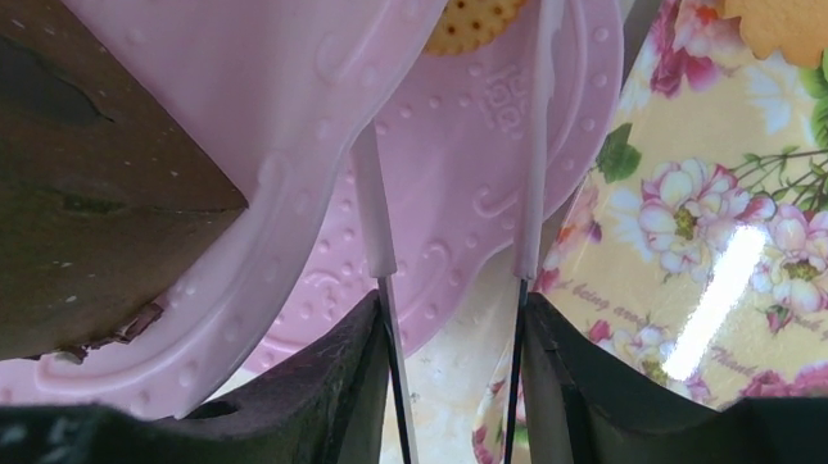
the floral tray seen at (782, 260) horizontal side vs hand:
right
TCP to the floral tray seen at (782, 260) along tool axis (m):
0.022
